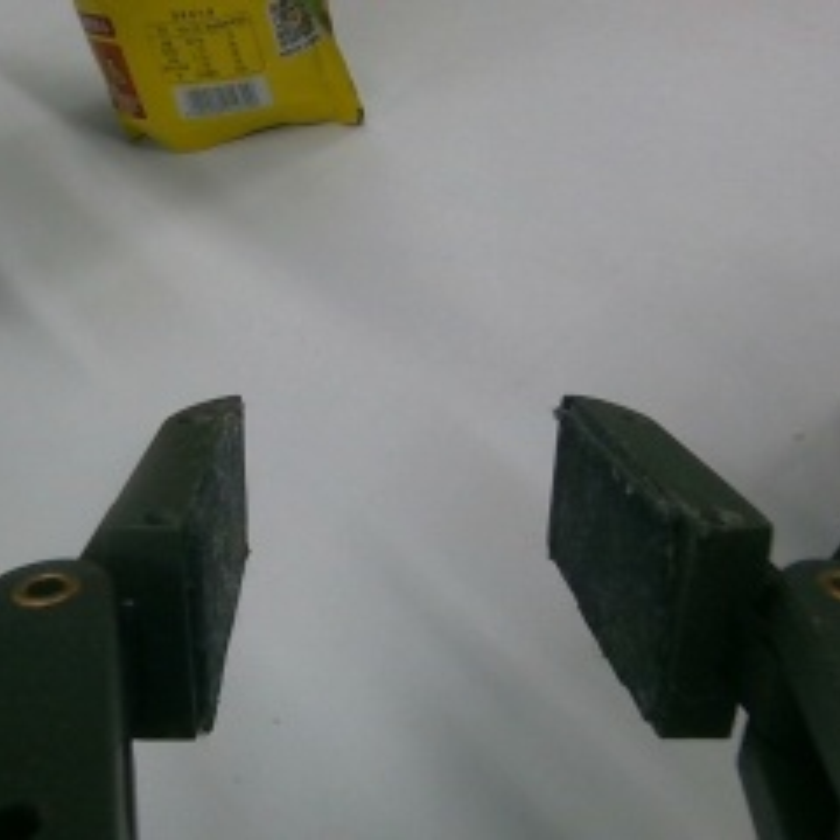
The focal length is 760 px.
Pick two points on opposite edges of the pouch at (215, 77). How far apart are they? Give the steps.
Real size ~ 8.9 cm
Opposite edges: (103, 77), (351, 77)
Size in pixels = 351 - 103 = 248 px
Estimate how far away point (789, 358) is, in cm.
17.8
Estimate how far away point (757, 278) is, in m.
0.193
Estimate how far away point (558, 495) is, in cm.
10.4
